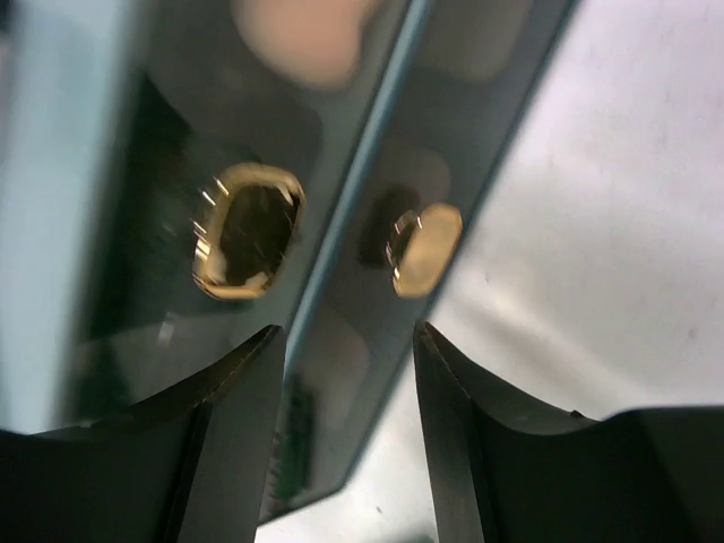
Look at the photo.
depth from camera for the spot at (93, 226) Estimated at 10.8 centimeters.
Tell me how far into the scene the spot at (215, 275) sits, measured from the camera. Approximately 12.9 centimeters.
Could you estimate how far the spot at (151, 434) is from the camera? It's about 6.0 centimeters away.
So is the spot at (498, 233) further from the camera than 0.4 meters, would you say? No
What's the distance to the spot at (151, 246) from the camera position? It's 11.7 centimeters away.
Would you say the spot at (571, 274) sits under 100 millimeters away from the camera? No
